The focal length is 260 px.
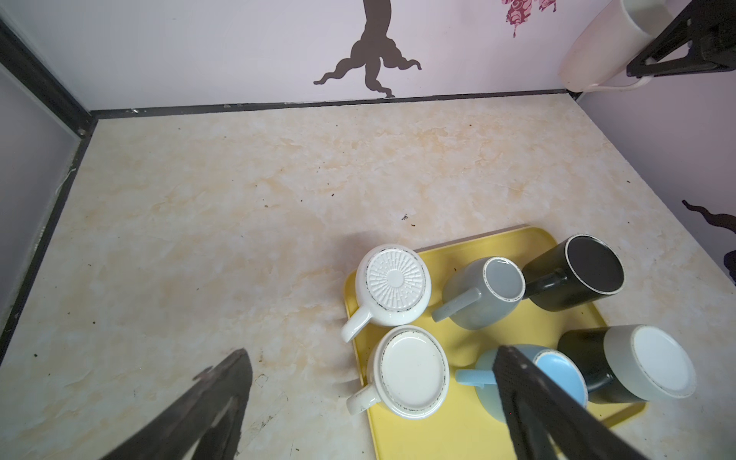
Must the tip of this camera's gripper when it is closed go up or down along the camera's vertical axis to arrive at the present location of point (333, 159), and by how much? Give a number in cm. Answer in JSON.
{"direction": "up", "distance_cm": 16.1}

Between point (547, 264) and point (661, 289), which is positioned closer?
point (547, 264)

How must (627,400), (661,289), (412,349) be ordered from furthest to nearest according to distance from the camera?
1. (661,289)
2. (627,400)
3. (412,349)

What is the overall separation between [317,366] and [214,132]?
44.3cm

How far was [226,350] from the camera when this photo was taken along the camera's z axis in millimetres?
331

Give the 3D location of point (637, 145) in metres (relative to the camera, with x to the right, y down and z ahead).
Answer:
(0.664, -0.173, 0.638)

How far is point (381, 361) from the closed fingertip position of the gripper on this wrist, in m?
0.20

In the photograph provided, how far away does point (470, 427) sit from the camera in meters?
0.32

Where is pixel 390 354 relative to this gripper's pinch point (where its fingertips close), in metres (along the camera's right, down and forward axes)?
(0.021, 0.084, 0.178)

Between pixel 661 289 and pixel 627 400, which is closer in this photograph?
pixel 627 400

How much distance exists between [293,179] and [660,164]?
0.83 metres

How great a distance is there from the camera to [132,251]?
0.38 m

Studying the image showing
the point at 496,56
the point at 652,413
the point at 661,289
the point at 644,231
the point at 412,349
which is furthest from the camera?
the point at 496,56

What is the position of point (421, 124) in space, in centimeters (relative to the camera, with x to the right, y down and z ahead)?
(11.3, -20.3, 57.8)

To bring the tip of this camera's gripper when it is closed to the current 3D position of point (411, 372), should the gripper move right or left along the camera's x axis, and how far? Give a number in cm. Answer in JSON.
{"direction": "right", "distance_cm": 4.2}

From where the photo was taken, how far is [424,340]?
28.4cm

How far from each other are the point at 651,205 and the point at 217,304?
2.742 ft

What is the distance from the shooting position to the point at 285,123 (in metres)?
0.53

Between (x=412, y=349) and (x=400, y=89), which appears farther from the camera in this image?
(x=400, y=89)

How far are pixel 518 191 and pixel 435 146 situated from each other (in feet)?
0.61

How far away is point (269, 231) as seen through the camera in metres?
0.41

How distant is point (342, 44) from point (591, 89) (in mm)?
441

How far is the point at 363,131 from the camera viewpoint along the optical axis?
547mm

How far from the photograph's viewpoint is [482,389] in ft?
1.05

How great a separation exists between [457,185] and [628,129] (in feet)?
1.74

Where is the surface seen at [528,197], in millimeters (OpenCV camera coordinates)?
(313, -42, 511)

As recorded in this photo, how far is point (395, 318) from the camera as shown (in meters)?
0.29
